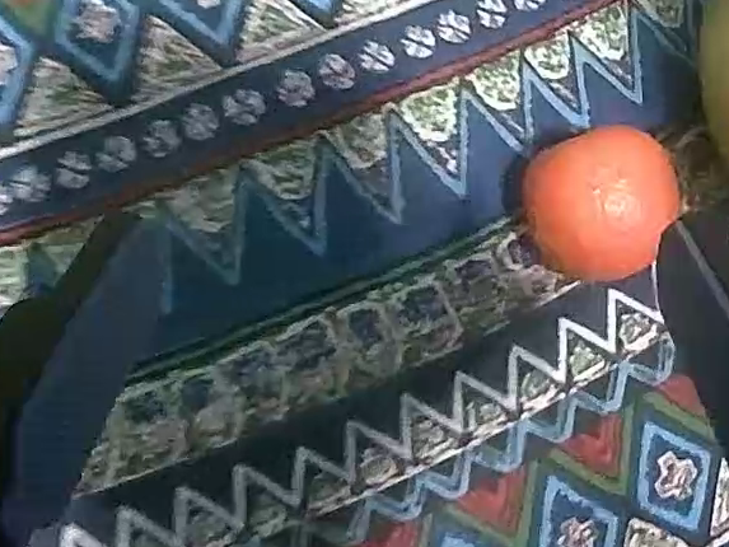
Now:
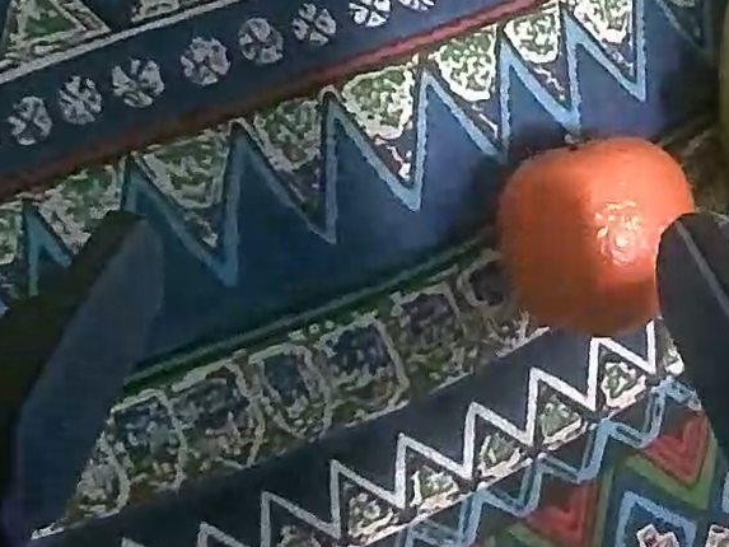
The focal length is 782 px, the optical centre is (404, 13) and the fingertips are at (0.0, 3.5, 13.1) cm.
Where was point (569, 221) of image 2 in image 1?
[580, 198]
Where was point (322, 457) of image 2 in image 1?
[395, 391]
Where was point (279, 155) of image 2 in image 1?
[355, 157]
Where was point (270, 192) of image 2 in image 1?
[348, 186]
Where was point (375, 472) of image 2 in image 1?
[438, 403]
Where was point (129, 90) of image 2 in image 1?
[237, 113]
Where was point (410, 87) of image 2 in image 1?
[453, 101]
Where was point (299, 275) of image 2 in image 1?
[375, 248]
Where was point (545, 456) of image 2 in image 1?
[576, 391]
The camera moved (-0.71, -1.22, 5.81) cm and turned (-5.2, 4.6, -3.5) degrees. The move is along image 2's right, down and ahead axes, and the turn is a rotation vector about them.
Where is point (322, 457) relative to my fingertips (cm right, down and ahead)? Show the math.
In image 1: (395, 391)
Lens distortion: too large to triangulate
Estimated depth ≈ 15.7 cm
Right of the camera ≈ -1.9 cm
Down from the camera ≈ 10.1 cm
From the fingertips = (right, down, depth) − fingertips = (-1.9, 10.1, 15.7) − (0.0, 3.5, 13.1) = (-1.9, 6.6, 2.6) cm
If I closed now, would that point be between the fingertips? no
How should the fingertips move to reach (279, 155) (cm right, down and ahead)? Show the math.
In image 1: (355, 157)
Lens distortion: small
Corrected for the turn = (355, 157) rotated by (5.2, -4.6, 3.5) degrees = (286, 80)
Shift in y = 80 − 155 = -75 px
Pixels from centre = 80 − 13 = 67 px
Depth = (focal length × move down − pixels from centre × move ahead) / shift = (782 × (-1.22) − 67 × 5.81) / (-75) = (-954.04 − 389.27) / (-75) = -1343.31 / (-75) = 17.9 cm
Right of the camera = (x − centre x) × depth / focal length = (279 − 404) × 17.9 / 782 = -2.9 cm
Down from the camera = (y − centre y) × depth / focal length = (155 − 13) × 17.9 / 782 = 3.3 cm
From the fingertips = (right, down, depth) − fingertips = (-2.9, 3.3, 17.9) − (0.0, 3.5, 13.1) = (-2.9, -0.2, 4.8) cm
If I closed now, would that point be between the fingertips? no
